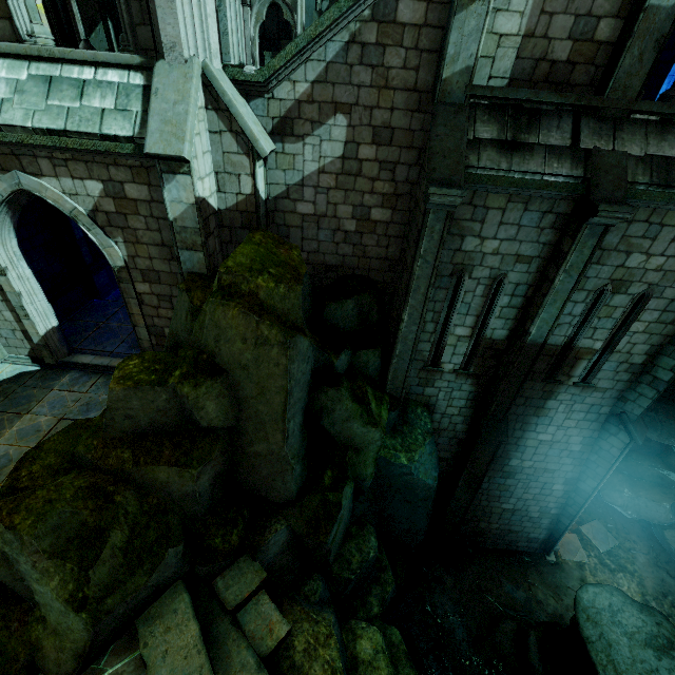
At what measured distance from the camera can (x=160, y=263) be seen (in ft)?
26.3

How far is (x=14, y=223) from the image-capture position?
311 inches

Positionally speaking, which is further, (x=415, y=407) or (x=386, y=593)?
(x=415, y=407)

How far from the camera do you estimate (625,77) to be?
20.3 ft

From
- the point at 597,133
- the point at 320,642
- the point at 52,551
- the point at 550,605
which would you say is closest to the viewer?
the point at 52,551

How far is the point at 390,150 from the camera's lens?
752 cm

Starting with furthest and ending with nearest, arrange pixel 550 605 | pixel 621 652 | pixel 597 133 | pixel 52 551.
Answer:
pixel 550 605 → pixel 621 652 → pixel 597 133 → pixel 52 551

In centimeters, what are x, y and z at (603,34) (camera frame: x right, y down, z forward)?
(488, -555, 618)

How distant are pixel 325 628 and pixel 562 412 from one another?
8848 millimetres

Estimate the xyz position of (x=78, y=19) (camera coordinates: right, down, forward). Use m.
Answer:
(-4.70, -5.77, 6.13)

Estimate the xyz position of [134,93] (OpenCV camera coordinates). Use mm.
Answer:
(-3790, -4558, 6301)

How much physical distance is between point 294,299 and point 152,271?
13.1 ft

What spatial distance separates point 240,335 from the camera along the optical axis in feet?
19.6

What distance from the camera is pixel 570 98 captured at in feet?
21.0

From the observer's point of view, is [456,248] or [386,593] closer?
[456,248]

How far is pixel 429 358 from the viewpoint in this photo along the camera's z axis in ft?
31.4

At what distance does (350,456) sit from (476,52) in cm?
831

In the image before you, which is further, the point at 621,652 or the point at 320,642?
the point at 621,652

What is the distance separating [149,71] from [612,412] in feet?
47.5

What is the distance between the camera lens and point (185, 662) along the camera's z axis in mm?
5141

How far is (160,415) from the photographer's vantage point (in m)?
5.93

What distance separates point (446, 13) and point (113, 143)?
6639 millimetres

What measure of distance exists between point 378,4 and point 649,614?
14.7 metres
